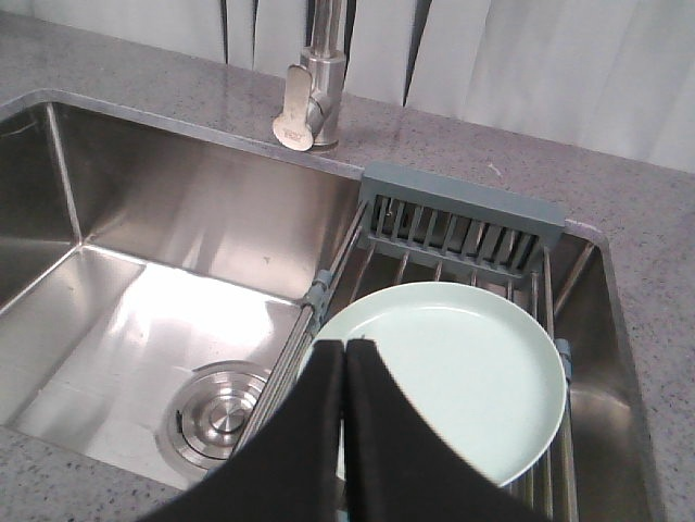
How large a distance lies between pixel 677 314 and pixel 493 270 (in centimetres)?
16.2

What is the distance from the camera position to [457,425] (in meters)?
0.362

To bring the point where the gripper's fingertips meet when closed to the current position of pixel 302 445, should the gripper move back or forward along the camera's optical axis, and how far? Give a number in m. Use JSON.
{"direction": "back", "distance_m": 0.045}

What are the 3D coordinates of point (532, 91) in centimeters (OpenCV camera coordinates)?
(20.8, -17.5, 60.9)

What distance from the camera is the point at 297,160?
1.793 feet

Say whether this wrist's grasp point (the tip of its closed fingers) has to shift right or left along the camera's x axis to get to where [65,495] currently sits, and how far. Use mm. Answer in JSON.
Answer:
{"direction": "left", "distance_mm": 130}

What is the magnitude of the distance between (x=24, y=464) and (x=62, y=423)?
0.282 meters

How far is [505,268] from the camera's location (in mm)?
535

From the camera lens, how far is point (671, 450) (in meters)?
0.314

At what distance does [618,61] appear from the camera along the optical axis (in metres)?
0.568

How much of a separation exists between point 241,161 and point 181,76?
175 millimetres

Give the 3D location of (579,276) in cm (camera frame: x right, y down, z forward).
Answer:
(21.5, 2.7, 50.5)

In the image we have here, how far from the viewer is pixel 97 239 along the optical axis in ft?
2.213

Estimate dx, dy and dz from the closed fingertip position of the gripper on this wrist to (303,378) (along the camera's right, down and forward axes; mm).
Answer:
(-8, -7, -24)

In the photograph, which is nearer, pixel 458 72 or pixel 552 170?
pixel 552 170

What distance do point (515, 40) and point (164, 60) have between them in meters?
0.429

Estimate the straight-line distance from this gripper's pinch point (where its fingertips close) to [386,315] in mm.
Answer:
324

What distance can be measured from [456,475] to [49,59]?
2.449 feet

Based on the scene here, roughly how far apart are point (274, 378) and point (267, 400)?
1.5 centimetres

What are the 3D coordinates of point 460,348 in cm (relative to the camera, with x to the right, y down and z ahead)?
(8.6, 7.7, 41.0)

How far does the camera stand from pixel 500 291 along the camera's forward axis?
1.746 feet

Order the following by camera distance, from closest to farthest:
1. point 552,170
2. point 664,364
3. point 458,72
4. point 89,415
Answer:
point 664,364
point 89,415
point 552,170
point 458,72

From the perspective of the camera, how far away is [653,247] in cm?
48.2

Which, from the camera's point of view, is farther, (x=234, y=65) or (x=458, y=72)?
(x=234, y=65)

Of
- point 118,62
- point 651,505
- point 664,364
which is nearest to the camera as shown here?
point 651,505

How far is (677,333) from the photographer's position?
1.296 ft

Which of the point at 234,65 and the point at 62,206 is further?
the point at 234,65
